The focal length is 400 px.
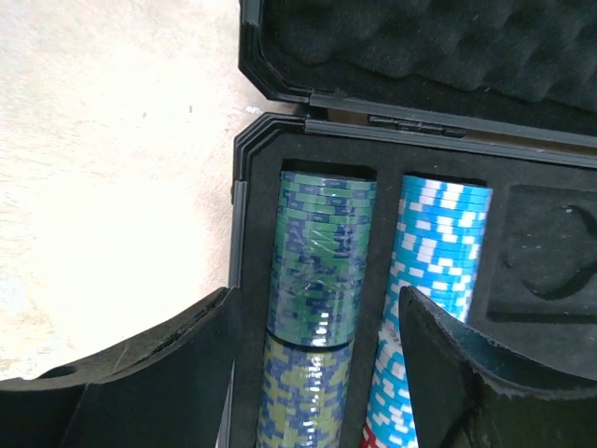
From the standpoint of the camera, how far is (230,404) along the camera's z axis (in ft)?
0.594

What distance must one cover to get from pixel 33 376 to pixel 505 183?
0.848 ft

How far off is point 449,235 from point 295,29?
0.324ft

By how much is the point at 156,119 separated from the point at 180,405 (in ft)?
0.487

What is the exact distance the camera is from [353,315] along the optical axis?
0.166 m

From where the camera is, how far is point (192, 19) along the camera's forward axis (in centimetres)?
19.4

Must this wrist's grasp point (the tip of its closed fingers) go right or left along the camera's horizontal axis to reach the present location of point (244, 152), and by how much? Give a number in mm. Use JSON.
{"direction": "left", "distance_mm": 28}

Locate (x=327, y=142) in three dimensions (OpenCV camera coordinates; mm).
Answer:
(12, -33, 163)

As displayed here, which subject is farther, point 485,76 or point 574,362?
point 574,362

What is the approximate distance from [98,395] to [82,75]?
0.581ft

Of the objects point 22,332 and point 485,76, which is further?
point 22,332

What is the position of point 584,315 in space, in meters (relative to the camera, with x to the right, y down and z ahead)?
(0.155, 0.050, 0.200)

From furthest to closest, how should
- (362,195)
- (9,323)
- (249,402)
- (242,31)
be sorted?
(9,323) > (249,402) > (362,195) > (242,31)

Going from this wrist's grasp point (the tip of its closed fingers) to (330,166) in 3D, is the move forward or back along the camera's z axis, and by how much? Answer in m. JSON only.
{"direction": "forward", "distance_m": 0.022}

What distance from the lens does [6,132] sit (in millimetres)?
198

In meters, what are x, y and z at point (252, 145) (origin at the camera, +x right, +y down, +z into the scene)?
(-0.018, -0.031, 0.160)

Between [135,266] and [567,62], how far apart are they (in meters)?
0.225

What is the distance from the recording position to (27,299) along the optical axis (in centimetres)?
21.6

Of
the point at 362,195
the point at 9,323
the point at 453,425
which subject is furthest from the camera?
the point at 9,323

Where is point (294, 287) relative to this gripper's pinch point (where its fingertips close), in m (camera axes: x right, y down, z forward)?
(-0.009, -0.001, 0.013)

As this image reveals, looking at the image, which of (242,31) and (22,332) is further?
(22,332)

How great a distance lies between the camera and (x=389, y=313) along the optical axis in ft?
0.573

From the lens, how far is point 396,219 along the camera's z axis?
0.560ft

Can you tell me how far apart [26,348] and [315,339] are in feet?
0.527

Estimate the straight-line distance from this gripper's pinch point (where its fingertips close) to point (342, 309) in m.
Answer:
0.019

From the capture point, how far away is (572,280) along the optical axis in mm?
207

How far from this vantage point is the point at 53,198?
20.6cm
